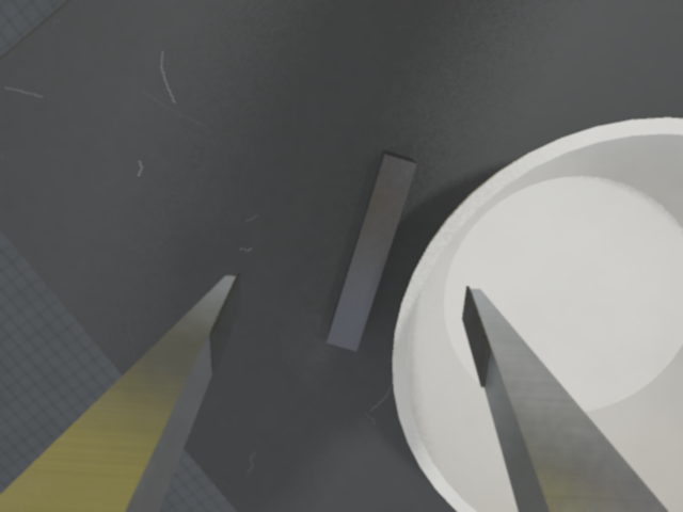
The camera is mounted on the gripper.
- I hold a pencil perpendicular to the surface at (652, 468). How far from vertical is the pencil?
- roughly 72°
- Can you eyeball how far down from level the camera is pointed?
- roughly 75°
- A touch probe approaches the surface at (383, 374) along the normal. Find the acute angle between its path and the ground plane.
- roughly 90°
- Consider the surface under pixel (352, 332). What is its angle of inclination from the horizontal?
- roughly 0°
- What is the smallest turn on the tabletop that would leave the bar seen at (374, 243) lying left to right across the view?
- roughly 74°
